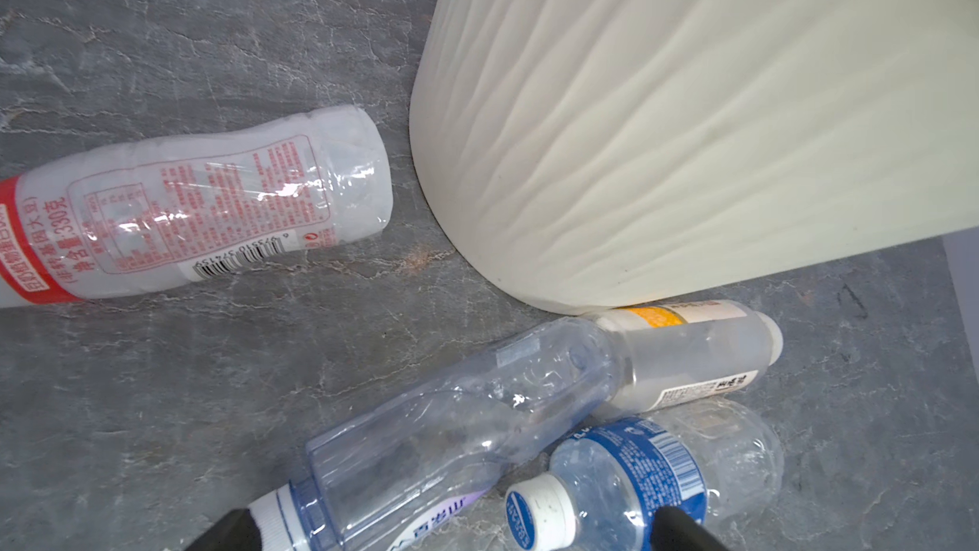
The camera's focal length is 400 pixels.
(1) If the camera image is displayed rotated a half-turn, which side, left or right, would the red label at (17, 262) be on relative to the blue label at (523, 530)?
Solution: Right
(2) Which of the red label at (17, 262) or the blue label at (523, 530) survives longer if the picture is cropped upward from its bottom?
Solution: The red label
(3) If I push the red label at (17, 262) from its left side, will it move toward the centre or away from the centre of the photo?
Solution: Toward the centre
